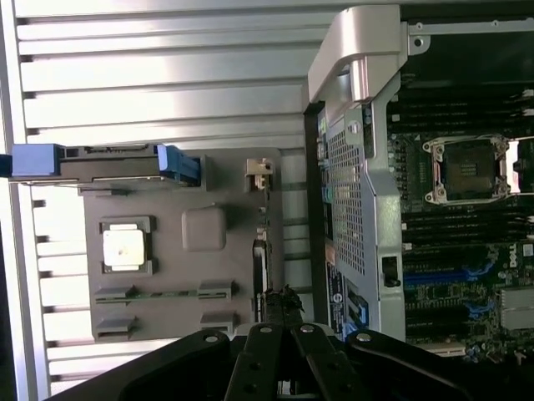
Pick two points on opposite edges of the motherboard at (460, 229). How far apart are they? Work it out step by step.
Real span ~ 29.4 cm
Edges: (460, 88), (460, 356)
Apparent span = 356 - 88 = 268 px
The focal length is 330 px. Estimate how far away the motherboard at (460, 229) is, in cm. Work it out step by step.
Depth = focal length * real span / apparent span = 330 * 29.4 / 268 = 36.2 cm
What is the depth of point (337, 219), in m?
0.304
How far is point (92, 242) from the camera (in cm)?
35.9
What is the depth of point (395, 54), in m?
0.207
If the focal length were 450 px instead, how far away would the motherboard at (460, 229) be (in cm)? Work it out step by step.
Depth = focal length * real span / apparent span = 450 * 29.4 / 268 = 49.4 cm
